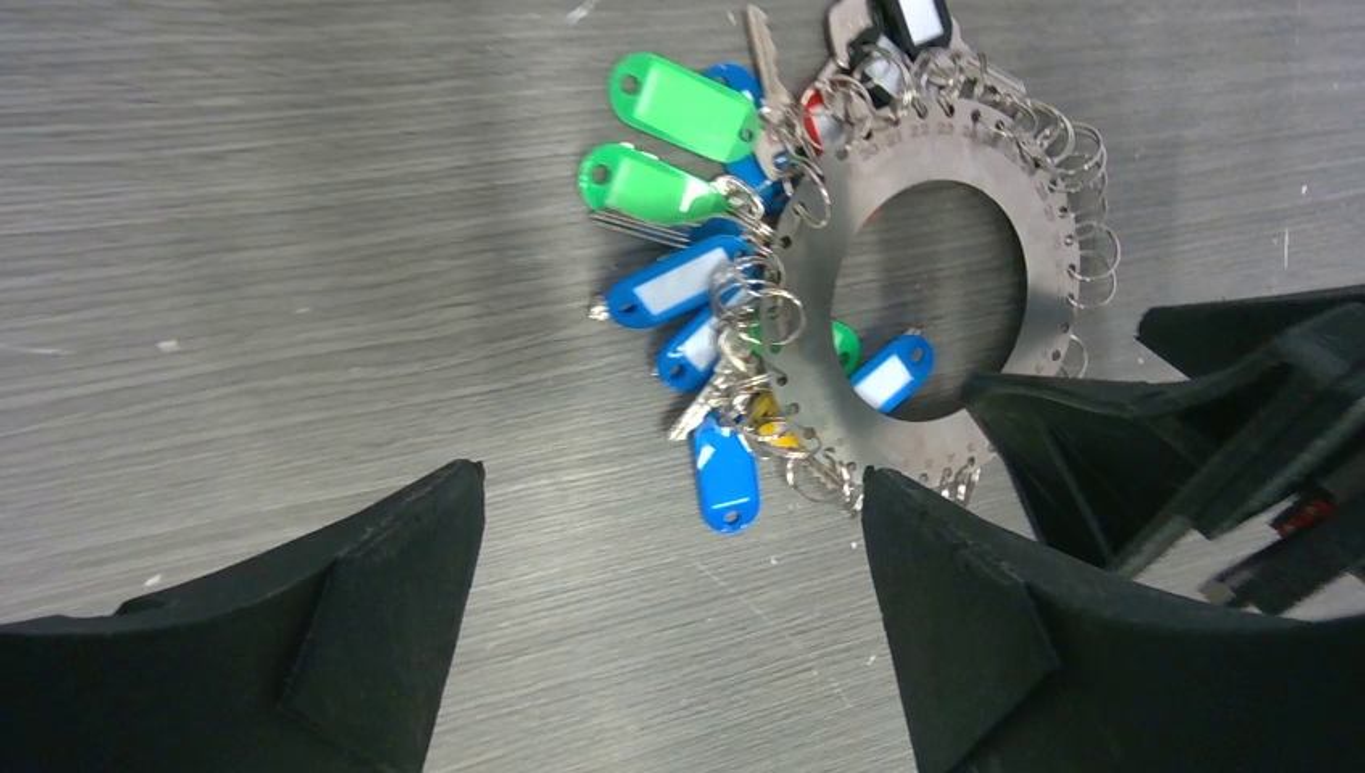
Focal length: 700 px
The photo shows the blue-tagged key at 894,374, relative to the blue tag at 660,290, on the right.
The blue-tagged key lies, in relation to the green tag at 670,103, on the right side of it in the image.
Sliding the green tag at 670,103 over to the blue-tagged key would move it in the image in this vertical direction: down.
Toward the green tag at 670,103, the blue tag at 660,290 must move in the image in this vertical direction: up.
